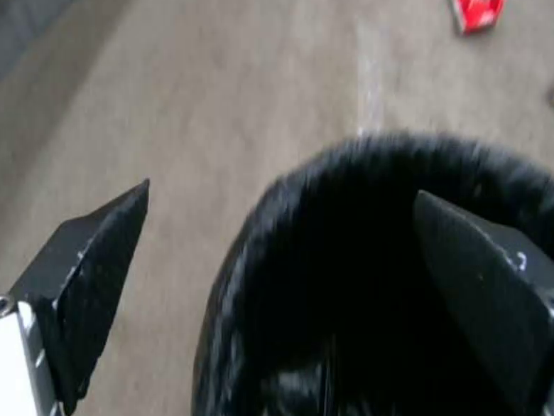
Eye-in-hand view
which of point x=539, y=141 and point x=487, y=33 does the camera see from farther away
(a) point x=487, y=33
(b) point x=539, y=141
a

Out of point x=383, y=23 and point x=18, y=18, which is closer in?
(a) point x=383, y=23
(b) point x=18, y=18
b

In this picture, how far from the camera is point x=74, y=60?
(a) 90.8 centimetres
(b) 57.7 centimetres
b

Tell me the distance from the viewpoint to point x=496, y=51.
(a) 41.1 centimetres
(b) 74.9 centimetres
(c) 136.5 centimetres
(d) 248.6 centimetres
b

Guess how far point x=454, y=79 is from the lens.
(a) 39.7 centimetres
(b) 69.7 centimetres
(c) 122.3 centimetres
b

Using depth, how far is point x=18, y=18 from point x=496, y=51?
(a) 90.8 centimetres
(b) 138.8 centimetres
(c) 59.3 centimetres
a

